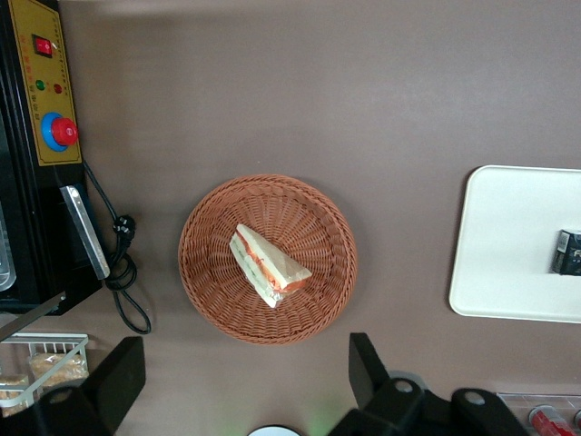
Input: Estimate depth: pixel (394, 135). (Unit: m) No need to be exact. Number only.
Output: 0.57
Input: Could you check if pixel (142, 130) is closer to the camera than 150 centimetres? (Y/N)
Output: Y
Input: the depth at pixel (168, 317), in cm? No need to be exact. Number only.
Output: 67
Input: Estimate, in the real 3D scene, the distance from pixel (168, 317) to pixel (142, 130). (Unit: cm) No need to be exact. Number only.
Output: 35
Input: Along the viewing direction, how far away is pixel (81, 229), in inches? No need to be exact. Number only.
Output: 21
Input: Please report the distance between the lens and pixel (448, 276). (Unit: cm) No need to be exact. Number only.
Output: 62
